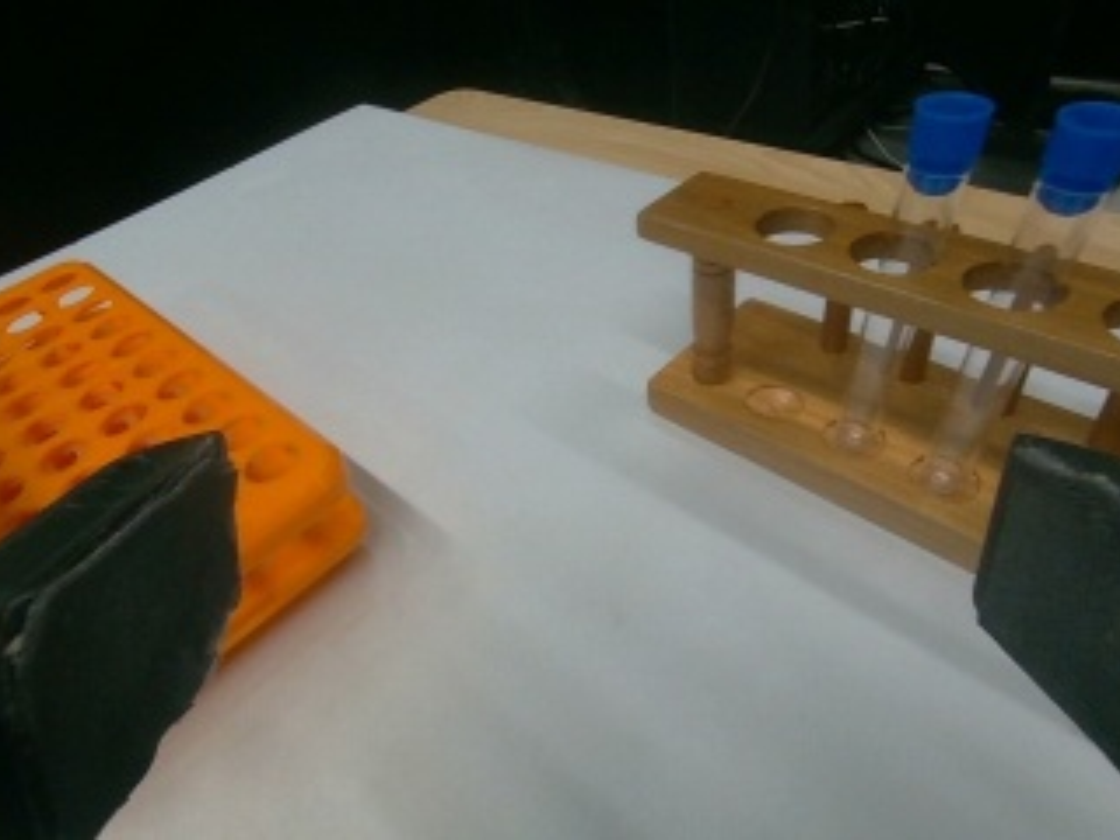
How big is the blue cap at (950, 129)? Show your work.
Physical span ≈ 2.3 cm
Edge pixels: (943, 192), (955, 92)
Span in the image = √((955 - 943)² + (192 - 92)²) = 101 px
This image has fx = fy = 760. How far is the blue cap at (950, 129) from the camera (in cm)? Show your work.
Depth = focal length × physical span / span in the image = 760 × 2.3 / 101 = 17.3 cm
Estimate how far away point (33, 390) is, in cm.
29.0
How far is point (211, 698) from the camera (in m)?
0.235
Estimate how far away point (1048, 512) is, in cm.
7.5
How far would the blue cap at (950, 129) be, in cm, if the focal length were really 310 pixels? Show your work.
Depth = focal length × physical span / span in the image = 310 × 2.3 / 101 = 7.1 cm
